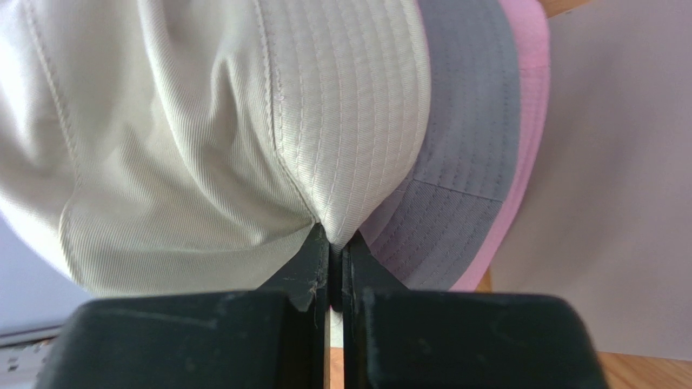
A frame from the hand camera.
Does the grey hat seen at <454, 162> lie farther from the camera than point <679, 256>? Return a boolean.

False

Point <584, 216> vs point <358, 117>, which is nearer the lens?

Point <358, 117>.

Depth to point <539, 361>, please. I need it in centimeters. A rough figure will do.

3 centimetres.

